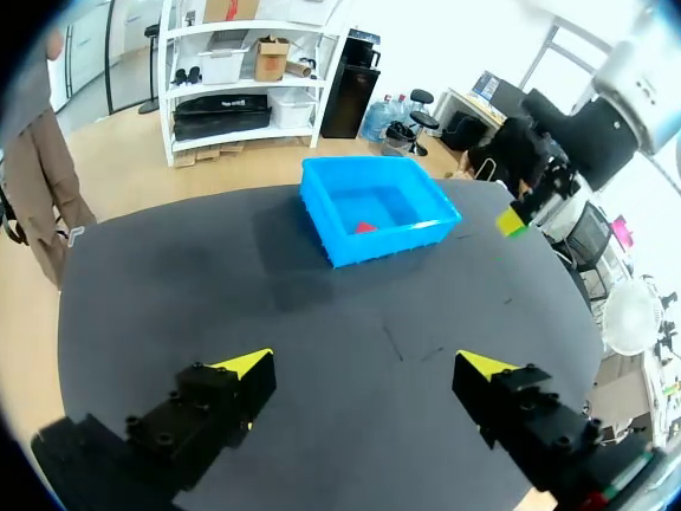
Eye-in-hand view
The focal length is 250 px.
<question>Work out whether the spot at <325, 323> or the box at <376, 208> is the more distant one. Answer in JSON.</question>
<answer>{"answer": "box at <376, 208>"}</answer>
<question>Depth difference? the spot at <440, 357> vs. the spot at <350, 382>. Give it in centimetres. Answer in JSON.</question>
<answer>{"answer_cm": 4.2}</answer>
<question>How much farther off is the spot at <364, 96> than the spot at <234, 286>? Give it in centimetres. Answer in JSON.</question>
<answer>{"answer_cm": 139.9}</answer>
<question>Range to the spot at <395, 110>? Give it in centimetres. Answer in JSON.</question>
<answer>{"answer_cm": 193.1}</answer>
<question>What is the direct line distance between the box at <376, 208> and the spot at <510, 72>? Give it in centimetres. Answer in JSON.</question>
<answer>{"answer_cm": 331.9}</answer>
